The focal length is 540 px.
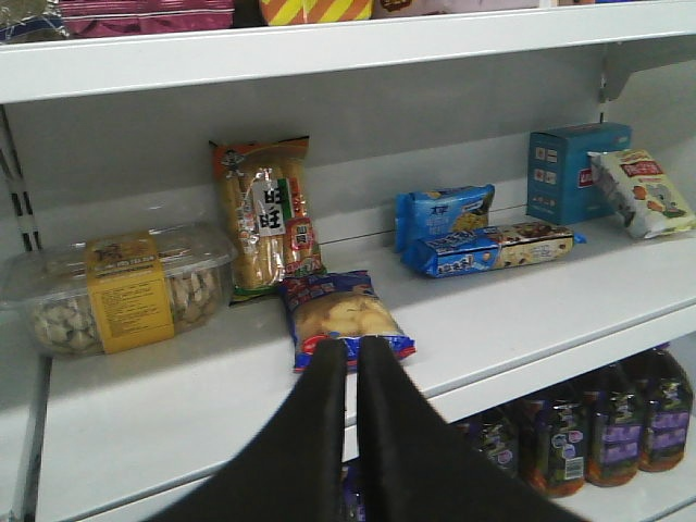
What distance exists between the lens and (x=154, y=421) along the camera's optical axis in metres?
0.467

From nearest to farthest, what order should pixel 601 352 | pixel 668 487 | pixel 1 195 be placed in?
pixel 601 352 → pixel 1 195 → pixel 668 487

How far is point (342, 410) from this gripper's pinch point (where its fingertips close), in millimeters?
31

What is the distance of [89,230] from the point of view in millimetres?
670

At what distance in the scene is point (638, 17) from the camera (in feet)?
1.480

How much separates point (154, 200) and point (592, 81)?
73.1cm

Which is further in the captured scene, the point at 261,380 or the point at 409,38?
the point at 261,380

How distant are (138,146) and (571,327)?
54.4 cm

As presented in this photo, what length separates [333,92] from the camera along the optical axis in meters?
0.738

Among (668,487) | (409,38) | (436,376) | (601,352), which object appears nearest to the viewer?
(409,38)

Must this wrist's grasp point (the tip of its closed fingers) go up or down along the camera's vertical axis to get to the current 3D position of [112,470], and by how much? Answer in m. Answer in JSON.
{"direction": "down", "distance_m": 0.143}

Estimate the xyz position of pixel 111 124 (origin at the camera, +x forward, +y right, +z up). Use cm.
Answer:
(64.5, -28.2, 14.3)

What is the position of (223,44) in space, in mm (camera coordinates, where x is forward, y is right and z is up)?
(327, -75, 121)

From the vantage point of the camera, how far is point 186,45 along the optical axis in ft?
1.047

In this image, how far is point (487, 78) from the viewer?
2.724 ft

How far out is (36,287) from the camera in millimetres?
546

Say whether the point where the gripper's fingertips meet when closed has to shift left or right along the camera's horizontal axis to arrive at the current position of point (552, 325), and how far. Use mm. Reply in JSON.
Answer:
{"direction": "right", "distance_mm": 219}

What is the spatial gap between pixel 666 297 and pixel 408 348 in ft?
1.083

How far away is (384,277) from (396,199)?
12.2 cm

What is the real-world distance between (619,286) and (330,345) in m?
0.637

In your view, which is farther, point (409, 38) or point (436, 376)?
point (436, 376)

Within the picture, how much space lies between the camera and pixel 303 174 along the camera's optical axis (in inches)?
27.96

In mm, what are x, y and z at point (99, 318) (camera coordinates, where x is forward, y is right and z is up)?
(551, -253, -76)

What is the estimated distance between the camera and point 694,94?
0.963 meters

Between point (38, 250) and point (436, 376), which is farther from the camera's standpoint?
point (38, 250)

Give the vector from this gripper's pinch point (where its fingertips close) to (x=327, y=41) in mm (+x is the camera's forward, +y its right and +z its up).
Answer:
(231, -13, 162)

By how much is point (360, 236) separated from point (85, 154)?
0.388 metres
